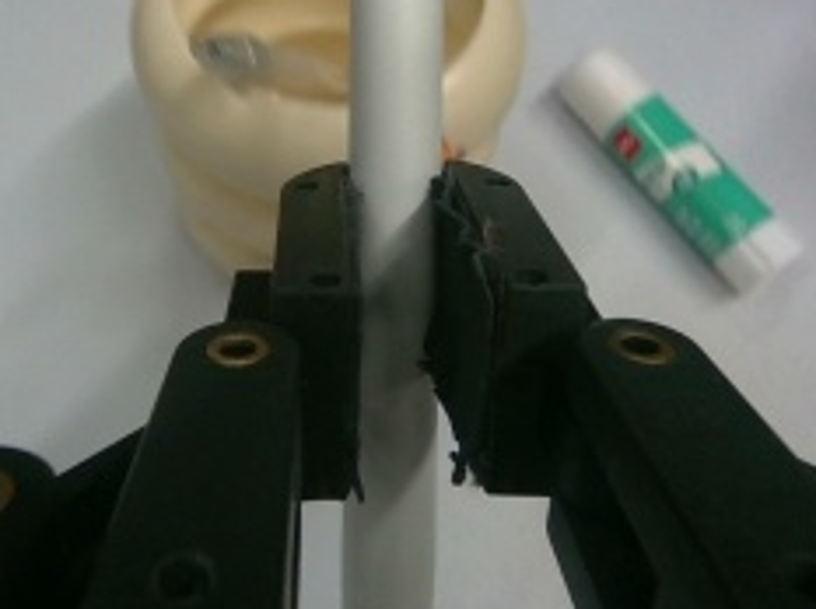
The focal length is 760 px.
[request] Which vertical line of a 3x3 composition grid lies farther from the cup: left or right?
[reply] Right
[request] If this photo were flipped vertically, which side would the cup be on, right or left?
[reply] Left
